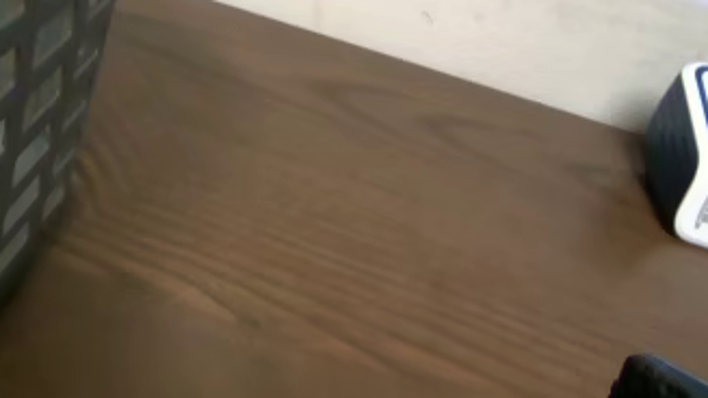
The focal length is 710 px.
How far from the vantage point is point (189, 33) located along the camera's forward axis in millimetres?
540

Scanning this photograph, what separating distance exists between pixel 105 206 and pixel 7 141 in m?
0.16

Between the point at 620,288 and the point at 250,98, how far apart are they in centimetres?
26.4

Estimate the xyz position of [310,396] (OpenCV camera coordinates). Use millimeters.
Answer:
(-19, 84, 308)

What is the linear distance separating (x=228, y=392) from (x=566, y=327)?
195mm

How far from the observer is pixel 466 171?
494 millimetres

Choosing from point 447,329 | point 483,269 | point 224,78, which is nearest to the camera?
point 447,329

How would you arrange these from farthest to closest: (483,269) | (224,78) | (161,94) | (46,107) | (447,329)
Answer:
(224,78), (161,94), (483,269), (447,329), (46,107)

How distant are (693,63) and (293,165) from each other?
1.023 feet

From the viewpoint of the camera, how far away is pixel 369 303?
36.3 cm

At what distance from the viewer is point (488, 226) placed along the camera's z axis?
452 mm

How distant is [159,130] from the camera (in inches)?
16.70

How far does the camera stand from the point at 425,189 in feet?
1.52

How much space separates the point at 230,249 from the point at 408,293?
96mm

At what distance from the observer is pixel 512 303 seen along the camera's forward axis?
15.73 inches

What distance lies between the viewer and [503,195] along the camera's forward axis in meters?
0.49

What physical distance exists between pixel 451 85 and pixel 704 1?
201 millimetres

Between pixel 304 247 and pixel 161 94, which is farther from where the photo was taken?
pixel 161 94

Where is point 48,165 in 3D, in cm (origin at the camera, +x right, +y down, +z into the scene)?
(-11.2, -1.2, 24.8)

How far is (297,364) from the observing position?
0.32 meters

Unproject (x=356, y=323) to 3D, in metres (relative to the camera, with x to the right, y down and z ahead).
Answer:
(0.000, 0.060, 0.350)

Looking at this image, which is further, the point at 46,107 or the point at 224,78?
the point at 224,78

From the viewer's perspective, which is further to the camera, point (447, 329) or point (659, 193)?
point (659, 193)
